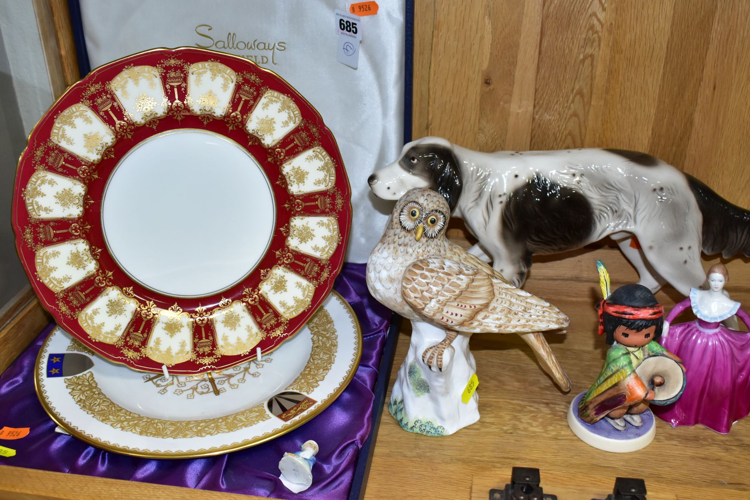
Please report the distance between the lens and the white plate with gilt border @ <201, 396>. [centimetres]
around 77.7 centimetres
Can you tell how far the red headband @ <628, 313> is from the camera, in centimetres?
around 69.4 centimetres
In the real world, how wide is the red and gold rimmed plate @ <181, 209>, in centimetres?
around 27.5 centimetres
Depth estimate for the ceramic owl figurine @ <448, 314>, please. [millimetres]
around 709 millimetres
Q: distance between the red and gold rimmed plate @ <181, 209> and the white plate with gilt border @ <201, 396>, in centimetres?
around 15.5 centimetres
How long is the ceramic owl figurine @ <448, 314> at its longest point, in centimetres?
around 18.3 centimetres
